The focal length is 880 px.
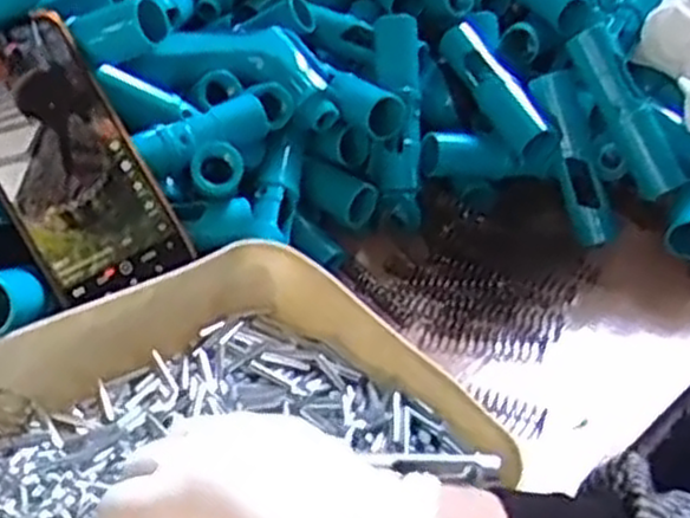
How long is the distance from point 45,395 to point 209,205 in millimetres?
139

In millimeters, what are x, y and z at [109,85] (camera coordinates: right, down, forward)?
(-142, -104, 526)

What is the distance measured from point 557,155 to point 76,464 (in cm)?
36.8

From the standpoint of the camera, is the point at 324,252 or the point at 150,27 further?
the point at 324,252

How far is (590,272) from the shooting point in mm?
590

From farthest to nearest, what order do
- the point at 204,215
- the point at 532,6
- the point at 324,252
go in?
the point at 532,6 → the point at 324,252 → the point at 204,215

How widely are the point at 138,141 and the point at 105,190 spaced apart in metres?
0.042

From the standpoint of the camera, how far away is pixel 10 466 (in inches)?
16.07

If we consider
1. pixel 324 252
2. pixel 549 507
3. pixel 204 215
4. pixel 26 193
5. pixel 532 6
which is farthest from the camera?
pixel 532 6

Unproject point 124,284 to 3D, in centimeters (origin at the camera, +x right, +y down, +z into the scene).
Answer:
(-11.7, 1.3, 46.3)

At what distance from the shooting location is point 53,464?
1.361 feet

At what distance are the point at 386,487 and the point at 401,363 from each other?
0.131 metres

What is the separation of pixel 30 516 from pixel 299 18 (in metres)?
0.392

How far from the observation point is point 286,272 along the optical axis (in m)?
0.514

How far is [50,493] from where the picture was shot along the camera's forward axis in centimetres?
39.5

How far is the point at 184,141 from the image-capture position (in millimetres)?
506

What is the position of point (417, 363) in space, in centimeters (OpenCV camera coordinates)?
(3.7, 5.3, 44.7)

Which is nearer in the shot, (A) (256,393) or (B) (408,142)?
(A) (256,393)

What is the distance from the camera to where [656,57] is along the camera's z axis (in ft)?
2.066

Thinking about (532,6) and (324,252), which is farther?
(532,6)

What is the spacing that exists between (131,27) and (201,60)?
96 mm

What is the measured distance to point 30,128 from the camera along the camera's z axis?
1.506 ft

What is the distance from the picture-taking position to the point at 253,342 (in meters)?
0.498
